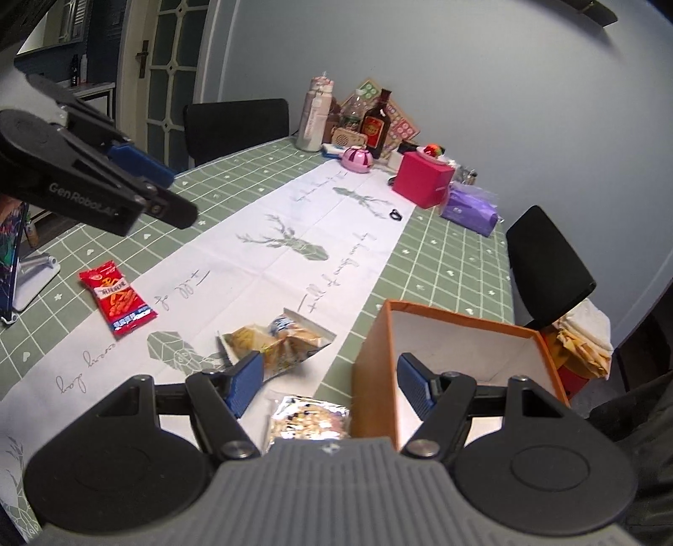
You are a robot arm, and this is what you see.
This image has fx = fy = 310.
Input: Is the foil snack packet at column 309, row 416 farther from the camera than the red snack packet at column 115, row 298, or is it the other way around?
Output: My answer is the red snack packet.
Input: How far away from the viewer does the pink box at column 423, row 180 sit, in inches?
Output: It's roughly 30.3 inches from the lens.
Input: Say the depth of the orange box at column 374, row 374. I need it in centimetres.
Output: The orange box at column 374, row 374 sits about 28.3 centimetres away.
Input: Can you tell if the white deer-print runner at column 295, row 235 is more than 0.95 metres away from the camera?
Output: No.
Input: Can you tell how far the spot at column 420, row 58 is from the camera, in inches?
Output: The camera is 32.2 inches from the spot at column 420, row 58.
